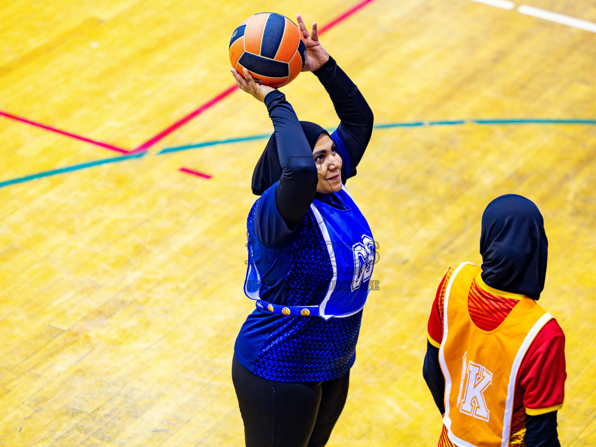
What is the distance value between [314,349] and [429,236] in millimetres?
4693

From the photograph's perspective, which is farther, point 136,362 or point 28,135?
point 28,135

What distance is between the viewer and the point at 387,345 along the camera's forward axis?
27.3 ft

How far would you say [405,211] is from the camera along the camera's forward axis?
33.5 ft

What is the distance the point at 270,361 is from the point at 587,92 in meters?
8.01

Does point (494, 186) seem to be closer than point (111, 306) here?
No

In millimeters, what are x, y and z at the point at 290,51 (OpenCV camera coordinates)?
(-30, -664, 5622)

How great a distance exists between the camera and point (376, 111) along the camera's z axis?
12.3 metres

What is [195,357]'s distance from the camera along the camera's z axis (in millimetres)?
8123

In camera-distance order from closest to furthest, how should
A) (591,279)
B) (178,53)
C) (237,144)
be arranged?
1. (591,279)
2. (237,144)
3. (178,53)

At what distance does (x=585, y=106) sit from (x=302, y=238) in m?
7.71

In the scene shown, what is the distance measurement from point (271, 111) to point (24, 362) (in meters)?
3.49

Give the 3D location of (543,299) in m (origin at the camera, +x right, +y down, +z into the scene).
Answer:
(1.50, 0.46, 8.87)

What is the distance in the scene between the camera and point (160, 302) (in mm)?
8798

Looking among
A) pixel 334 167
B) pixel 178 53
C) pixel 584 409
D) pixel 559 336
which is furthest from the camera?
pixel 178 53

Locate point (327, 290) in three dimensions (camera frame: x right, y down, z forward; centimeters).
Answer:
(10, 23, 507)

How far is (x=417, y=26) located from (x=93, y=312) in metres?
6.87

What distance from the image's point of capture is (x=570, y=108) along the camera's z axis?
12.2 m

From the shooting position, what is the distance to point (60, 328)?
842 cm

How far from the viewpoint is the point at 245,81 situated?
5.35 m

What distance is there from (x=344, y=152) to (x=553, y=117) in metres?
6.61

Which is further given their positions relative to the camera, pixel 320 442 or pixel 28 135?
pixel 28 135

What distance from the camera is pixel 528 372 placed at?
4.33 metres
